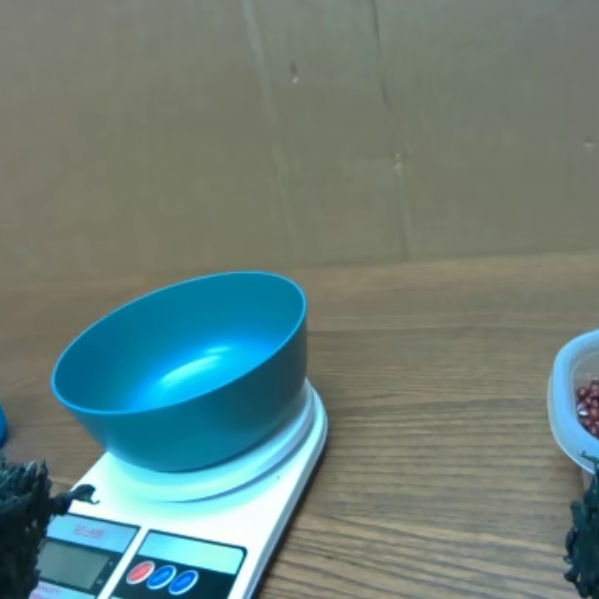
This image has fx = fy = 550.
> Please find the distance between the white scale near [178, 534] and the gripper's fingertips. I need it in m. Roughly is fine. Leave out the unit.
0.25
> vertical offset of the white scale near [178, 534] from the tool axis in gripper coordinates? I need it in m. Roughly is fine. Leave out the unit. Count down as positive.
0.18
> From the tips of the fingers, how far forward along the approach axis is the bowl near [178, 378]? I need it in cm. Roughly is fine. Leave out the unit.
28
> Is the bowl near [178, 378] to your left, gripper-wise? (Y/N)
Y
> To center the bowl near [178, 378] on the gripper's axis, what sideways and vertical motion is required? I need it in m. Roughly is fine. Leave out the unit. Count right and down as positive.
(-0.11, 0.16)
